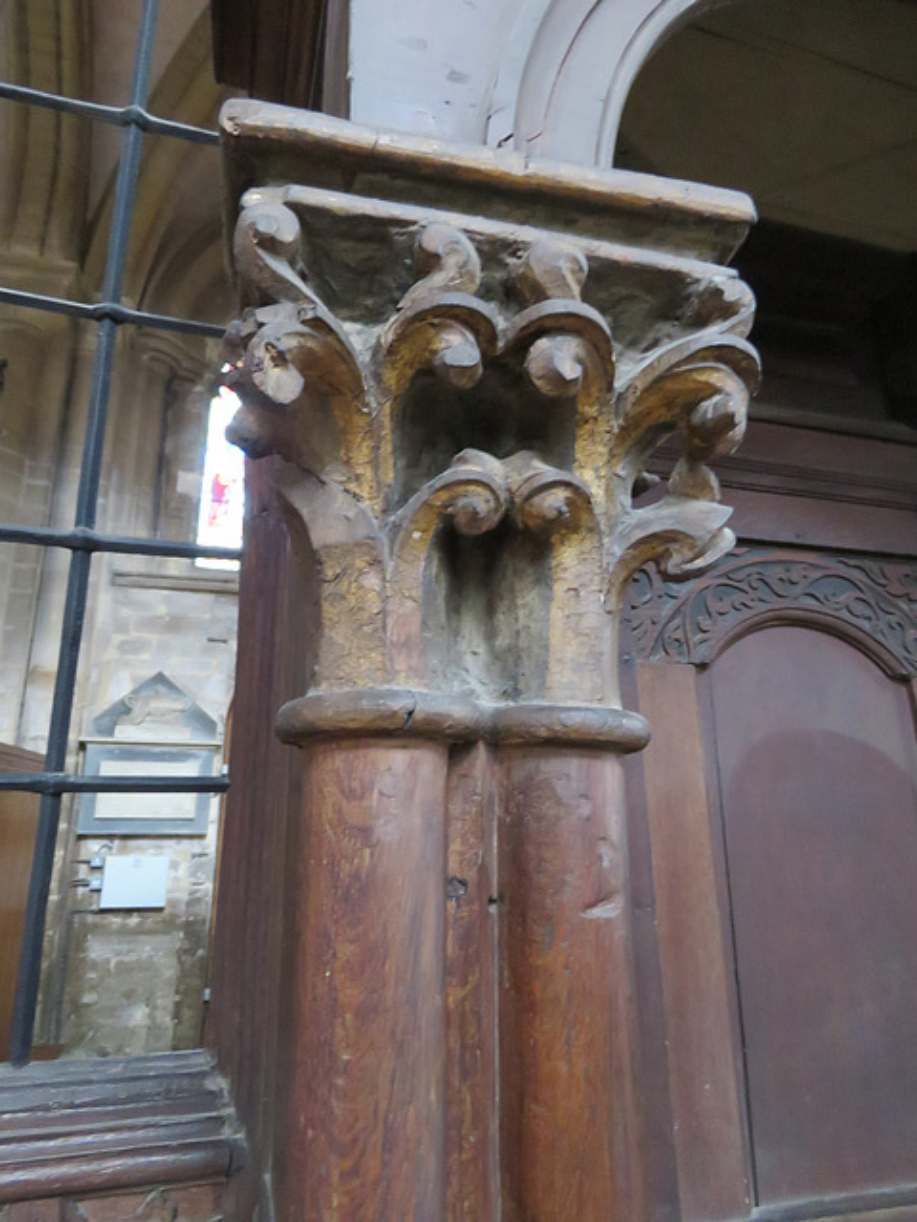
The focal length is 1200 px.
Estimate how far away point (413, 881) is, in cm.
72.5
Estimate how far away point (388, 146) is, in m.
0.79
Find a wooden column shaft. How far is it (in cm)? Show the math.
Position in the image: (564, 988)
Endpoints: (556, 747), (572, 1217)
Span in the image = √((572 − 556)² + (1217 − 747)²) = 470 px
Actual span ≈ 29.0 cm
Distance from the camera = focal length × actual span ÷ span in the image = 1200 × 29.0 ÷ 470 = 74.0 cm
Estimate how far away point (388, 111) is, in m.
0.87
